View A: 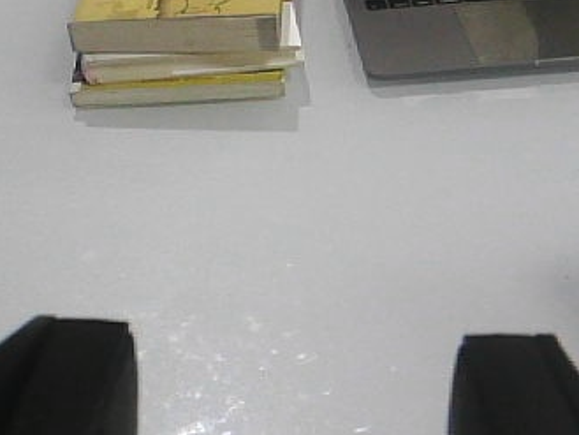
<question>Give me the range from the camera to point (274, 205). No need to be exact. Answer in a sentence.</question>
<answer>Its depth is about 542 millimeters.</answer>
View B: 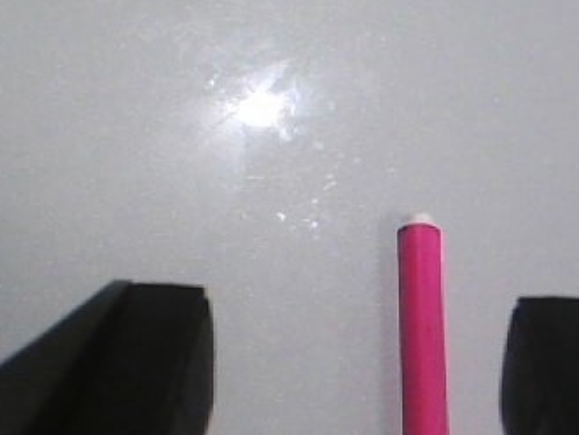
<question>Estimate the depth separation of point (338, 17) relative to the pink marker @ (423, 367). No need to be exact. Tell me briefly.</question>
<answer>Just about 67 millimeters.</answer>
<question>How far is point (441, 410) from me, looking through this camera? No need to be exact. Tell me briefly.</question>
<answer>Depth: 285 millimeters.</answer>
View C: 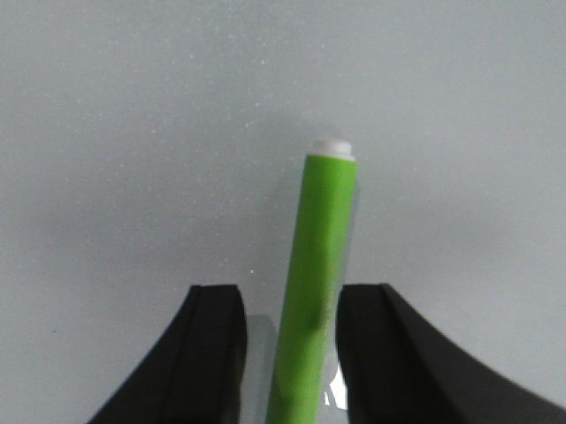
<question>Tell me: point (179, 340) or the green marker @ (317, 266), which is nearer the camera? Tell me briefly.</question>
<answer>Point (179, 340), by the look of it.</answer>
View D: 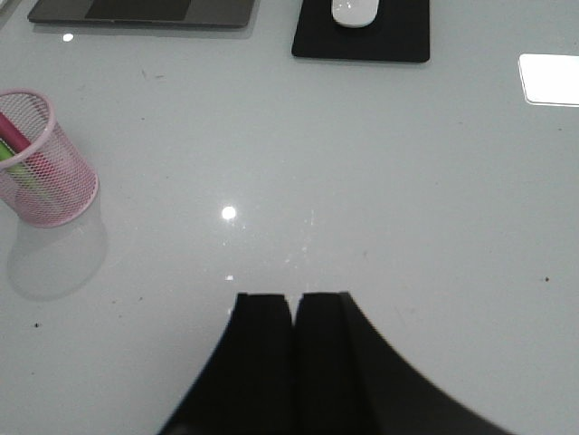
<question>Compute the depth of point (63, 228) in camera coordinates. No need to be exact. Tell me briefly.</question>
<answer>About 434 millimeters from the camera.</answer>
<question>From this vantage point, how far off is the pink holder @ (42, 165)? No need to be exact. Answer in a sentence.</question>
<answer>I'd say 384 millimeters.</answer>
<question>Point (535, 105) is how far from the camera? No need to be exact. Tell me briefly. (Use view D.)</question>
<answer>Depth: 479 millimeters.</answer>
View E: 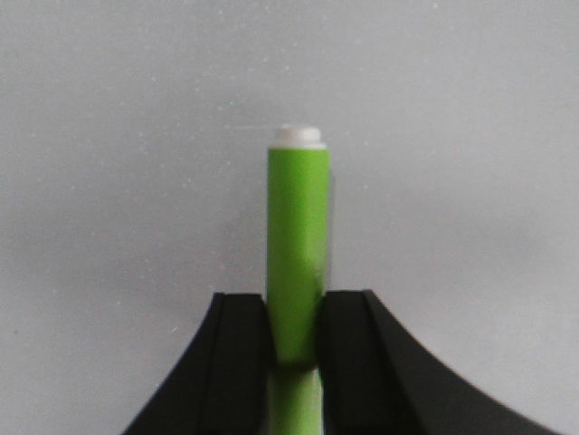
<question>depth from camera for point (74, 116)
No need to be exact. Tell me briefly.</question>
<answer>Maybe 122 millimeters.</answer>
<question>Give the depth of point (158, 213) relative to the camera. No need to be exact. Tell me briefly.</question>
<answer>125 millimeters from the camera.</answer>
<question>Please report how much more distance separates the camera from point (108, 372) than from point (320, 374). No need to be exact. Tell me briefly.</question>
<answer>Approximately 28 millimeters.</answer>
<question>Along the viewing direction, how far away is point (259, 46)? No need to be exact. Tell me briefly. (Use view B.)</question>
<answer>Around 352 millimeters.</answer>
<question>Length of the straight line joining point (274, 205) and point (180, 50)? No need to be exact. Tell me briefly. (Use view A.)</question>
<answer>Somewhere around 139 millimeters.</answer>
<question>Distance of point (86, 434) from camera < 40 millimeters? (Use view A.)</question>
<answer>no</answer>
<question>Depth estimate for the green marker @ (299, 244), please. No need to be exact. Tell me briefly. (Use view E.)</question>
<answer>Close to 100 millimeters.</answer>
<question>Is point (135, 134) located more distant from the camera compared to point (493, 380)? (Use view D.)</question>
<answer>yes</answer>
